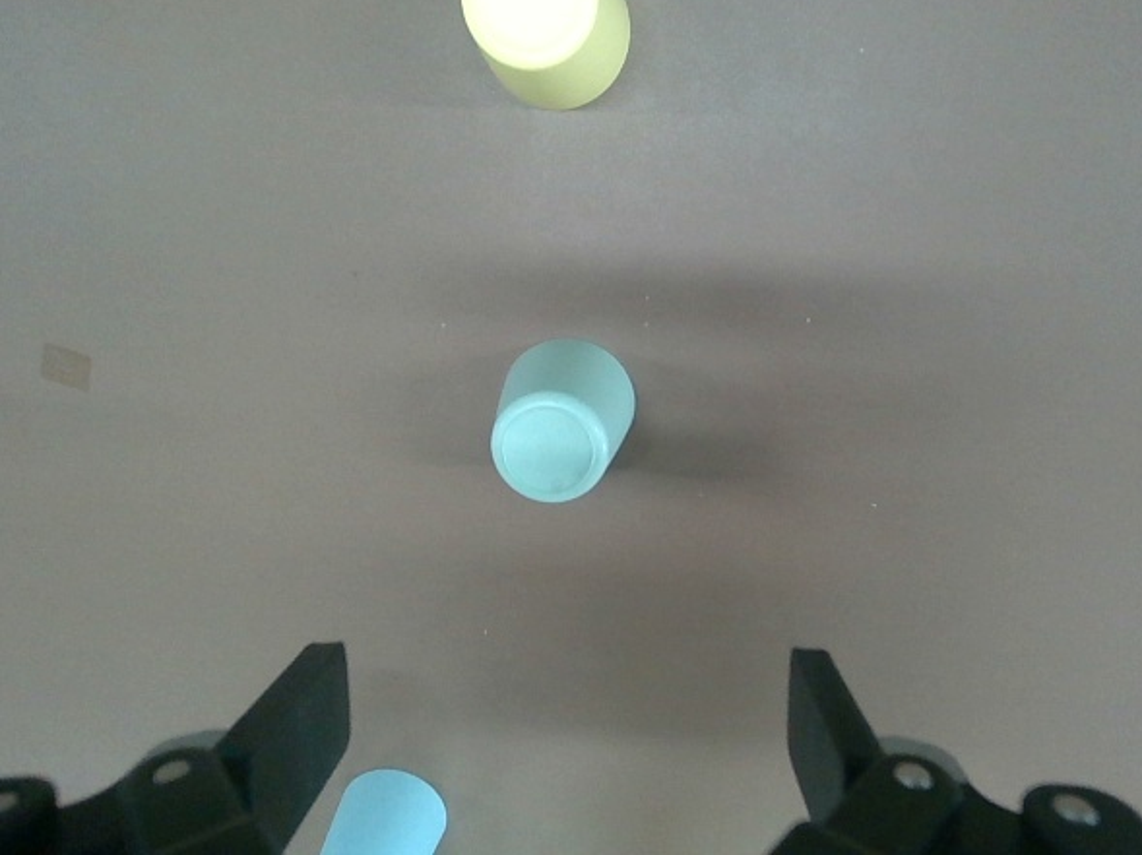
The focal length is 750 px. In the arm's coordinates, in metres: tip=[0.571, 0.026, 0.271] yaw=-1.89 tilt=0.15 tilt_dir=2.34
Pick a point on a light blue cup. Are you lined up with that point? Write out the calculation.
Light blue cup: at (567, 398)
Spot straight below the gripper: (635, 377)
Gap right in the picture ≈ -0.028 m
Gap up in the picture ≈ 0.009 m, after correcting for the viewing angle (in raw pixels, the point is below the landing spot)
Picture right, in the arm's axes = (cos(yaw), sin(yaw)) = (cos(-1.89), sin(-1.89)) = (-0.314, -0.949)
Picture up, in the arm's axes = (-sin(yaw), cos(yaw)) = (0.949, -0.314)
Move = gap right · picture right + gap up · picture up = -0.028 · (-0.314, -0.949) + 0.009 · (0.949, -0.314) = (0.017, 0.024) m
Target = tip + move = (0.571, 0.026) + (0.017, 0.024) = (0.588, 0.050) m
Distance to move = √(0.017² + 0.024²) = 0.029 m
Lined up (within 0.02 m)? 0.029 ≥ 0.02, so no
